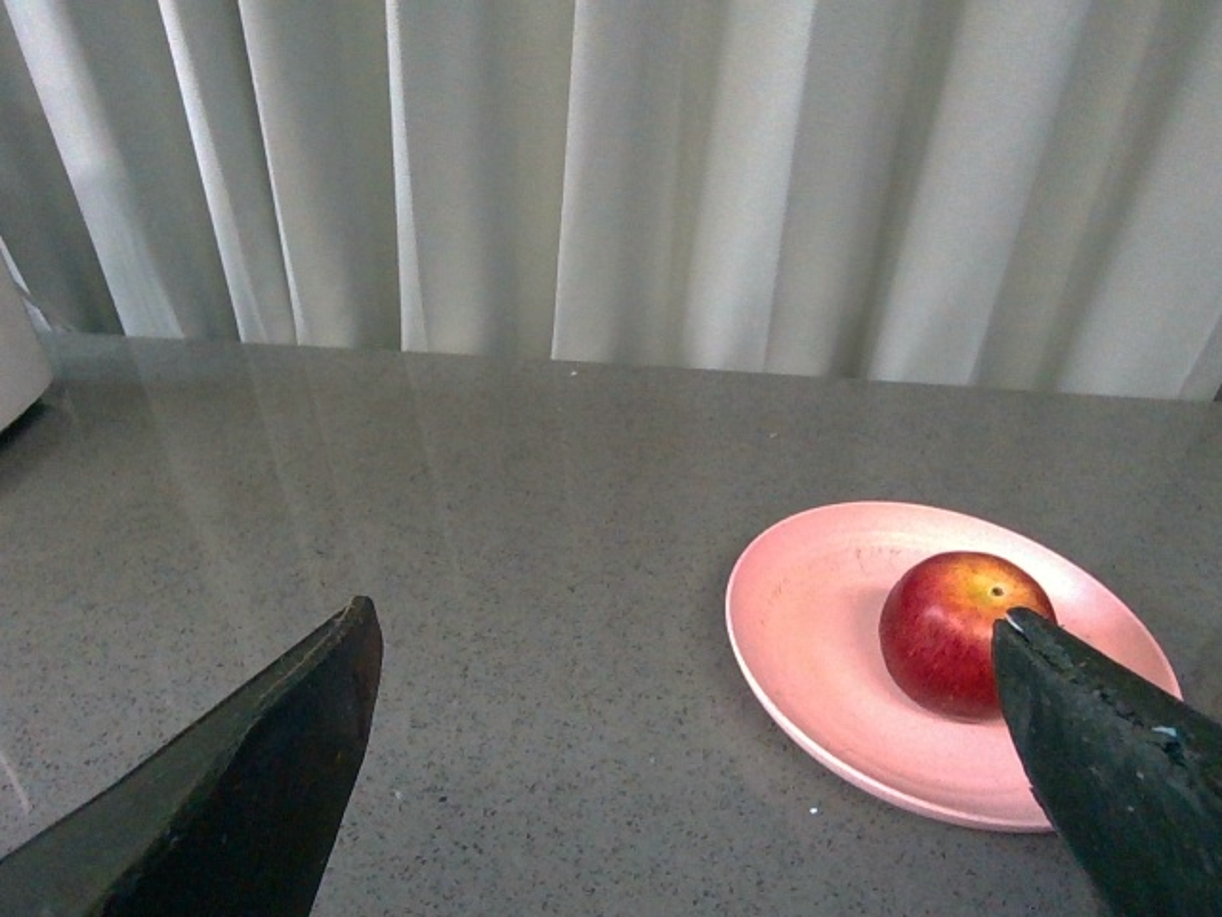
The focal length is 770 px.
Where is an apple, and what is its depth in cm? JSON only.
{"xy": [944, 606], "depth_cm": 35.8}
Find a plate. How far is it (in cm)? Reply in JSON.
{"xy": [812, 581], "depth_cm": 46.7}
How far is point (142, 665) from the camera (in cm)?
41.1
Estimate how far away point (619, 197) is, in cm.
65.5
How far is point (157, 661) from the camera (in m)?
0.413
